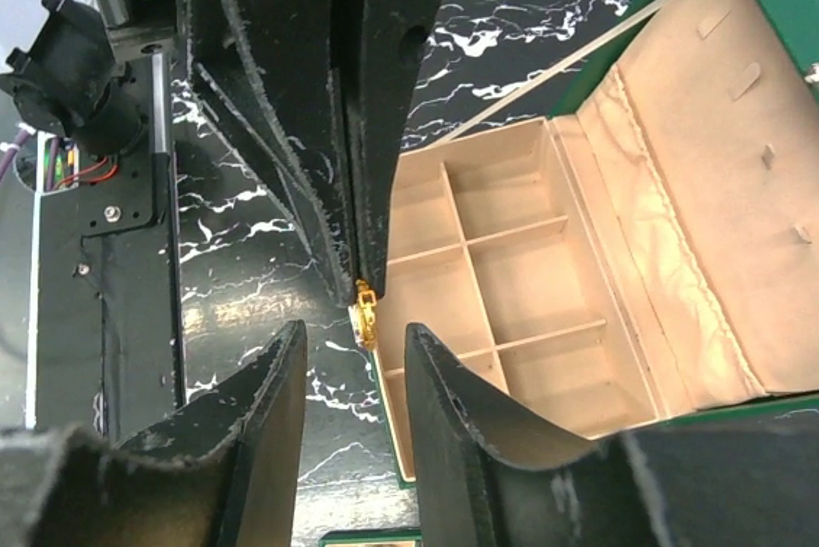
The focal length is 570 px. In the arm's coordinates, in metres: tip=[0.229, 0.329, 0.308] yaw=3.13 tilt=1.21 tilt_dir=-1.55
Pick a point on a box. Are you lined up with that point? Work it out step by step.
Box: pixel (610, 254)
Spot straight below the gripper: (360, 345)
Error right in the picture ≈ 0.149 m
Error up in the picture ≈ 0.099 m
Picture right, in the arm's axes = (cos(yaw), sin(yaw)) = (cos(3.13), sin(3.13)) = (-1.000, 0.012)
Picture up, in the arm's axes = (-sin(yaw), cos(yaw)) = (-0.012, -1.000)
Move = error right · picture right + error up · picture up = 0.149 · (-1.000, 0.012) + 0.099 · (-0.012, -1.000) = (-0.150, -0.097) m
Target = tip + move = (0.229, 0.329) + (-0.150, -0.097) = (0.079, 0.232) m
Length of the move = √((-0.150)² + (-0.097)²) = 0.179 m
Lined up (within 0.02 m)? 0.179 ≥ 0.02, so no
